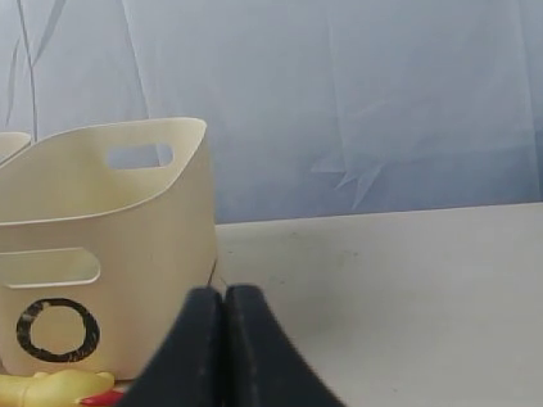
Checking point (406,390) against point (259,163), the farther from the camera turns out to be point (259,163).
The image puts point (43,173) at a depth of 619 mm.
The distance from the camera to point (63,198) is 645 mm.
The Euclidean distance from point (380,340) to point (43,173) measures 358 mm.
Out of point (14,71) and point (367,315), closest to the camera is point (367,315).
